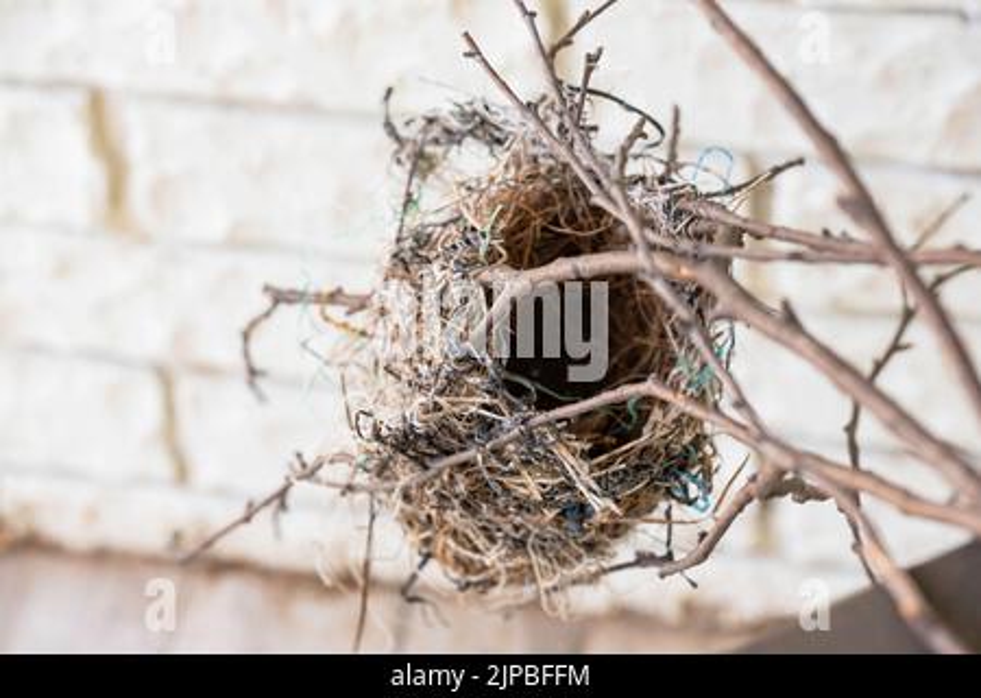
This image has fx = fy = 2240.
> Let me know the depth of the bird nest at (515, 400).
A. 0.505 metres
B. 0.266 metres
A. 0.505 metres
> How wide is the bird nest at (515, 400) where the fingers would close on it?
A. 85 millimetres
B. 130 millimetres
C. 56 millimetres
A. 85 millimetres
